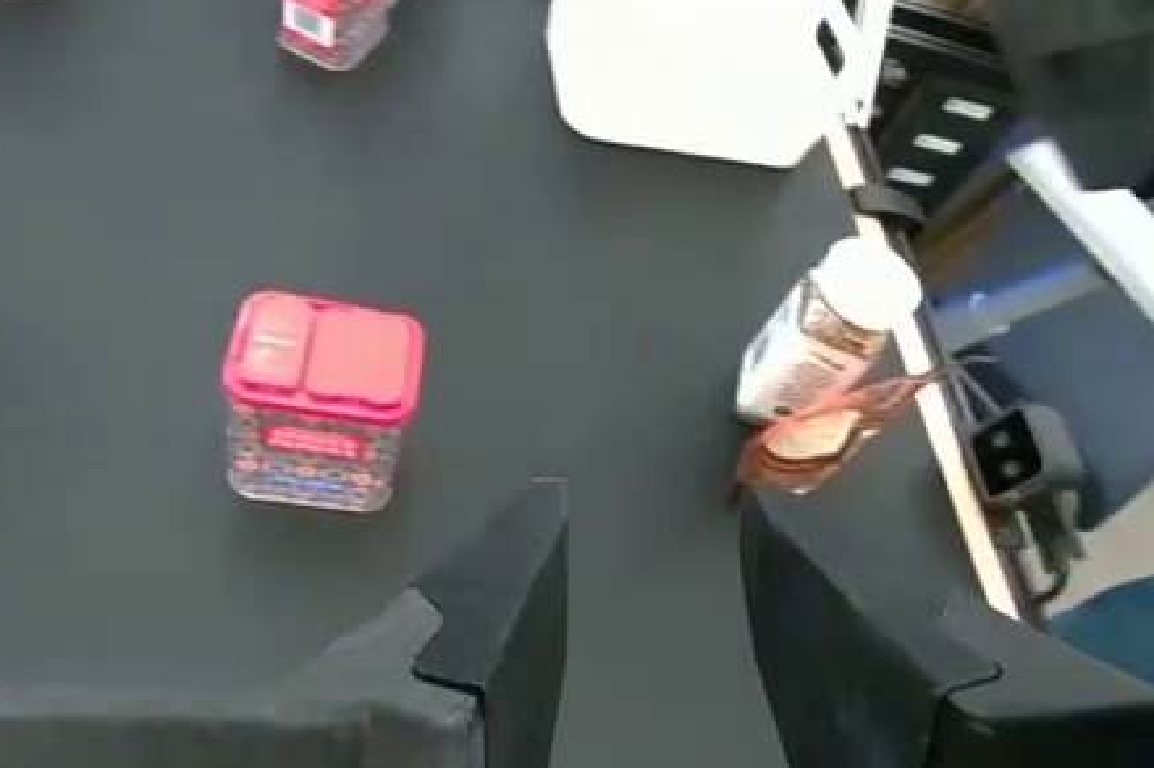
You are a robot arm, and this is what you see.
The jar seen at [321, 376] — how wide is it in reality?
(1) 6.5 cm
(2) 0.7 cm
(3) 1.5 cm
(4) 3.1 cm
(1) 6.5 cm

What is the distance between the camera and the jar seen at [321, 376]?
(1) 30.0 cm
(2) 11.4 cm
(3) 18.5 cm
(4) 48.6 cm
(1) 30.0 cm

